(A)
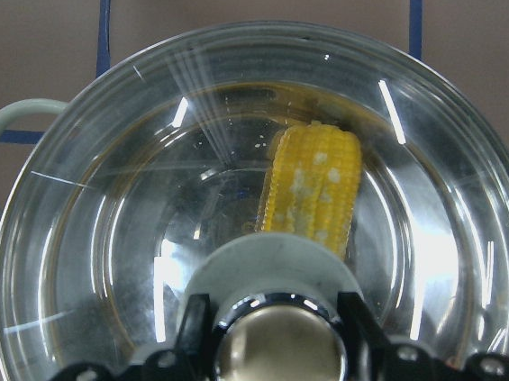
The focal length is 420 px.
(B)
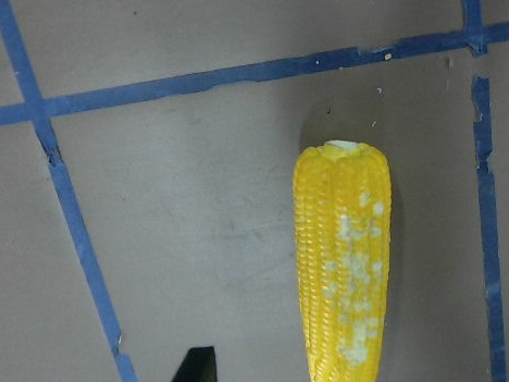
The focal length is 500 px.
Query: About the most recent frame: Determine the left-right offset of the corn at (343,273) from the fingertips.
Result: left by 0.5 centimetres
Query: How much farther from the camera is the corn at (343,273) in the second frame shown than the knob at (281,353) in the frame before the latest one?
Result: 11.1 centimetres
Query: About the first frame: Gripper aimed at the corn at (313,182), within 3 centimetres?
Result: no
